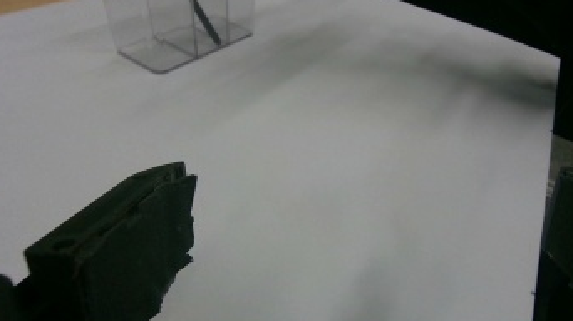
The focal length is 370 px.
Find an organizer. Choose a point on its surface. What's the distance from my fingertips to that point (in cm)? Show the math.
Where the fingertips would meet: pixel (364, 189), depth ≈ 11.4 cm
Organizer: pixel (180, 10), depth ≈ 30.2 cm
Forward = object depth - fingertip depth = 30.2 - 11.4 = 18.8 cm
Right of the fingertips ≈ -13.8 cm
Down from the fingertips ≈ -13.7 cm
Straight-line distance = sqrt(forward^2 + right^2 + down^2) = sqrt(18.8^2 + (-13.8)^2 + (-13.7)^2) = 27.0 cm
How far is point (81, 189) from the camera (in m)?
0.22
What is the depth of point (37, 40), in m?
0.33
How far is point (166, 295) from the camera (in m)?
0.18
